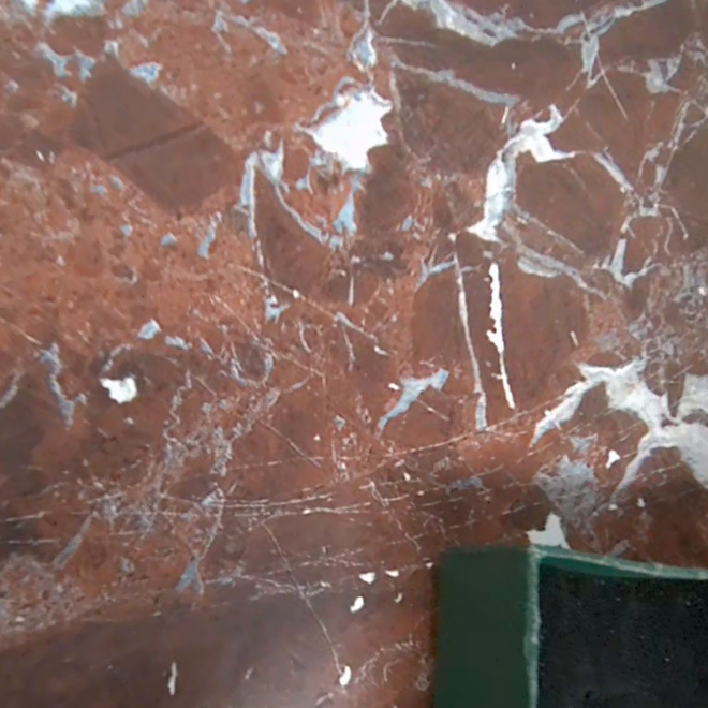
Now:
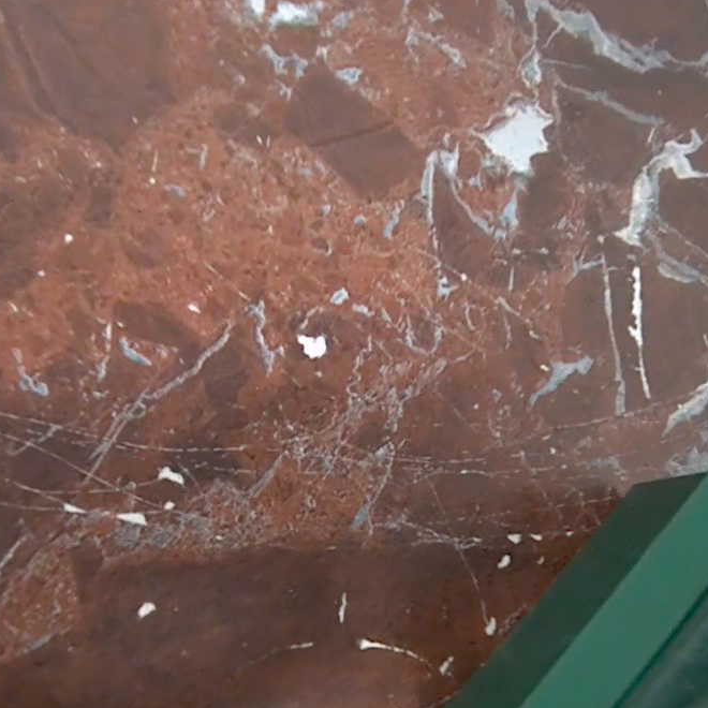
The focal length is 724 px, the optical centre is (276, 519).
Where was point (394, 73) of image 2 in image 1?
[201, 65]
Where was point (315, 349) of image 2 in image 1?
[124, 392]
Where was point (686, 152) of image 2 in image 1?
[545, 132]
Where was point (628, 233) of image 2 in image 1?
[483, 227]
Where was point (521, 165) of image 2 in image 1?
[357, 161]
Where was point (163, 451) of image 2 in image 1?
out of view
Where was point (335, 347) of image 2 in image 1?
[147, 387]
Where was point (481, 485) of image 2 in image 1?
[326, 524]
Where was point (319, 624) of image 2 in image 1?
[146, 701]
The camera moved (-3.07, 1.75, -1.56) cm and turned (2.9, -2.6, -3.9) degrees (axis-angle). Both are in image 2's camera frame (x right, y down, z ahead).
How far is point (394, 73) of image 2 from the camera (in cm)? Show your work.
Match in image 1: (201, 65)
Lens distortion: small, but non-square pixels can throw off triangulation
Depth ≈ 17.1 cm
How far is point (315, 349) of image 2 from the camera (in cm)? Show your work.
Match in image 1: (124, 392)
Lens distortion: small, but non-square pixels can throw off triangulation
Depth ≈ 16.0 cm
